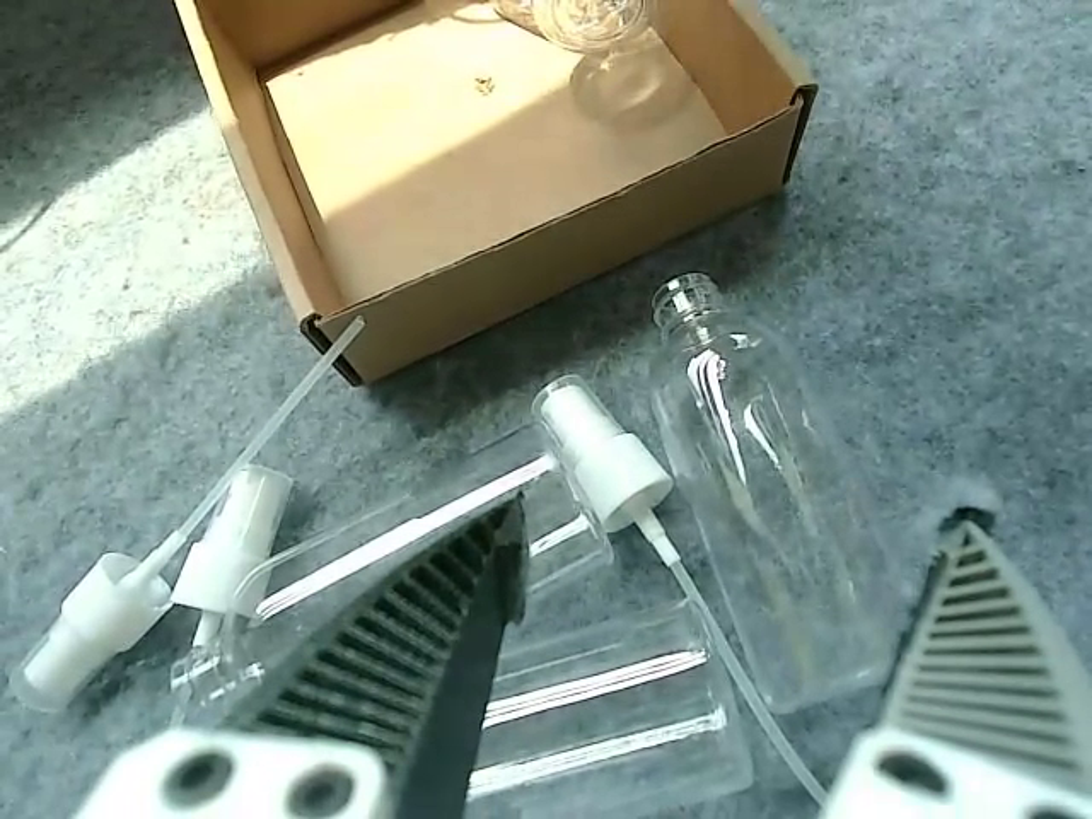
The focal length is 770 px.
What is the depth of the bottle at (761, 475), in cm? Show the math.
True size: about 12.3 cm
Edges: (683, 277), (846, 690)
Size in the image = sqrt((846 - 683)^2 + (690 - 277)^2) = 444 px
Depth = focal length * true size / size in the image = 770 * 12.3 / 444 = 21.3 cm
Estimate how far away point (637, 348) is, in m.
0.23
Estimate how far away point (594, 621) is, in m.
0.20
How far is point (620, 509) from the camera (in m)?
0.20
